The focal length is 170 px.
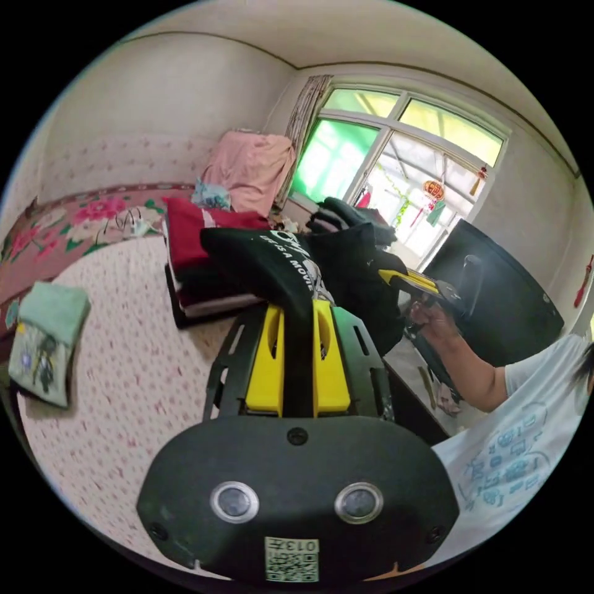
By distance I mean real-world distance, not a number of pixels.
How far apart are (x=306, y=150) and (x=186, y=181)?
1507 mm

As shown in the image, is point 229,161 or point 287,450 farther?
point 229,161

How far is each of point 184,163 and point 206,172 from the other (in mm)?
341

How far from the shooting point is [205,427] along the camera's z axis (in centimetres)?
4.5

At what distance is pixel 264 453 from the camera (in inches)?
1.59

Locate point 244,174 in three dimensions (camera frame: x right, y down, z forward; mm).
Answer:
(-506, -1149, 1289)

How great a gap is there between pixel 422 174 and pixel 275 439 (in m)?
4.67

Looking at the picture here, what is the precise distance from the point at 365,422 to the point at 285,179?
197.6 centimetres

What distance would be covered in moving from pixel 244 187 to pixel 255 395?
1.77m

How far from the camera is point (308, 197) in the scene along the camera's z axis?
1.67 m

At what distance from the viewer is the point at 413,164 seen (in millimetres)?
2561

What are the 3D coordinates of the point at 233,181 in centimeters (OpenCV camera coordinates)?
(-62.7, -112.3, 133.6)

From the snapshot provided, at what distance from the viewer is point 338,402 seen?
62 mm

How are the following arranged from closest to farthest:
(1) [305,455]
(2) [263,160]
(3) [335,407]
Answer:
(1) [305,455], (3) [335,407], (2) [263,160]

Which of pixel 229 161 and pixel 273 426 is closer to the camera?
pixel 273 426

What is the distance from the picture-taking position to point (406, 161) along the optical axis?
2612 mm

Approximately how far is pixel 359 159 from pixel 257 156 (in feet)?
3.04

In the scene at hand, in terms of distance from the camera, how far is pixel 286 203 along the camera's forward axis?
1.69 metres

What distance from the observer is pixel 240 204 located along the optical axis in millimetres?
1415

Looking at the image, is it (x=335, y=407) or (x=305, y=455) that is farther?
(x=335, y=407)

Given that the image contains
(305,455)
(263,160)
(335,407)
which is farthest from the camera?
(263,160)

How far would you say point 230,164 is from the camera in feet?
4.35

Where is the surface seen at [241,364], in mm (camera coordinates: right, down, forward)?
(-27, 29, 75)
